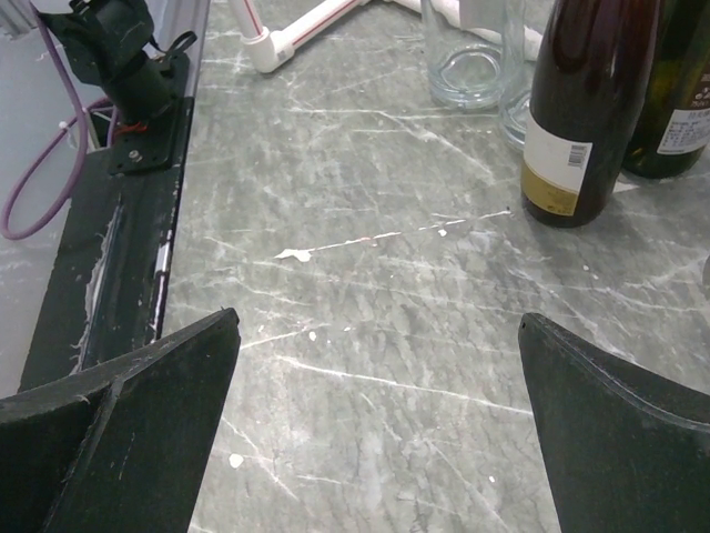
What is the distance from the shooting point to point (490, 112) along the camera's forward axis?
1.586 feet

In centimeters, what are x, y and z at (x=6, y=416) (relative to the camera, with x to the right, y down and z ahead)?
(-5.1, 2.2, 7.4)

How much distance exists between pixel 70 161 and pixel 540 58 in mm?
522

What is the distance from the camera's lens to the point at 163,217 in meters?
0.50

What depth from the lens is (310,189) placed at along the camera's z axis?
0.48m

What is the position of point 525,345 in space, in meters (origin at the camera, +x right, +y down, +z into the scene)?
(0.051, 0.024, 0.141)

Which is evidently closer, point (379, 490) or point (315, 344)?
point (379, 490)

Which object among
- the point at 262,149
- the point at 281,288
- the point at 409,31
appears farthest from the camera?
the point at 409,31

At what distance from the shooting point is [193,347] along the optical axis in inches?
4.83

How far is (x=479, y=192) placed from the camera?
43.4 centimetres

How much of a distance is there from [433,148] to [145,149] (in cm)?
31.6

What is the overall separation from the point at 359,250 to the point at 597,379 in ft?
1.13

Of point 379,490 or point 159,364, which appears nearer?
point 159,364

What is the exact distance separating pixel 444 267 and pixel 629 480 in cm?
33.0

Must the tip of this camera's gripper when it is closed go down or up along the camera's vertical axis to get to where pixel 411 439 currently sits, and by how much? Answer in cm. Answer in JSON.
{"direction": "down", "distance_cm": 10.3}

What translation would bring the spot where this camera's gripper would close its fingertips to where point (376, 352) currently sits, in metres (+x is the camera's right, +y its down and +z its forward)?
(0.011, 0.049, 0.227)

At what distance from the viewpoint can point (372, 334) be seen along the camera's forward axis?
38.5cm

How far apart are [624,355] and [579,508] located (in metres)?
0.28

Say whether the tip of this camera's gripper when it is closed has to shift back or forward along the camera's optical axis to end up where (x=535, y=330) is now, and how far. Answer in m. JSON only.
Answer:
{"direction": "back", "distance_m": 0.020}

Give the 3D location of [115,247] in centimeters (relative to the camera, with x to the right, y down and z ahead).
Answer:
(-23.4, -1.9, 49.1)

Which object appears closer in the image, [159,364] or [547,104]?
[159,364]

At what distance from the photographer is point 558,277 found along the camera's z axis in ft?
1.23

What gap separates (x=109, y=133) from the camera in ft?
1.90

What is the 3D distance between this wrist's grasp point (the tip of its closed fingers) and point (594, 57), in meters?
0.23

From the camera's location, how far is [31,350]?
0.44 m

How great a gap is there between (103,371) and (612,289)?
36.0 centimetres

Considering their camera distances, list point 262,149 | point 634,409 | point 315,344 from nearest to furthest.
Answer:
point 634,409 < point 315,344 < point 262,149
